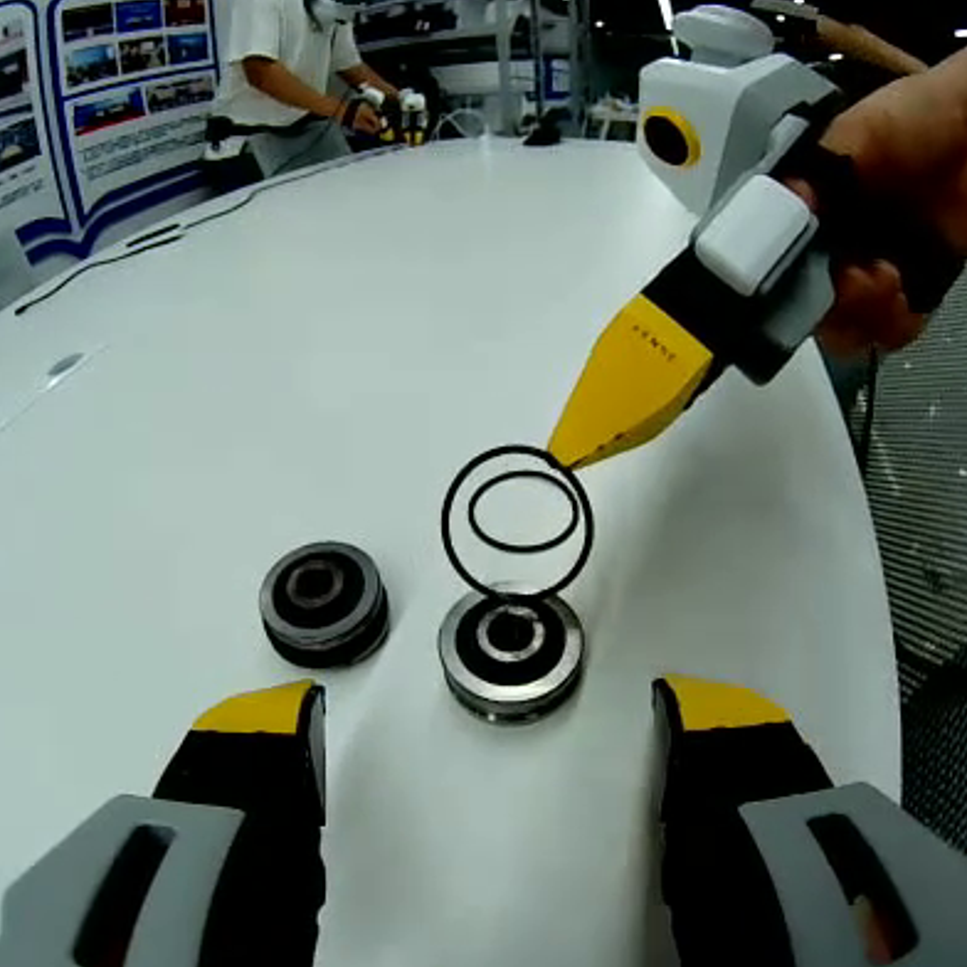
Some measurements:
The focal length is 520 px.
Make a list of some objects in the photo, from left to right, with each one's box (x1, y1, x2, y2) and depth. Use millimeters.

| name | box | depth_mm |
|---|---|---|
| metal bearing | [259, 543, 387, 669] | 153 |
| white plastic bin | [432, 59, 535, 96] | 2348 |
| metal bearing | [439, 592, 585, 723] | 136 |

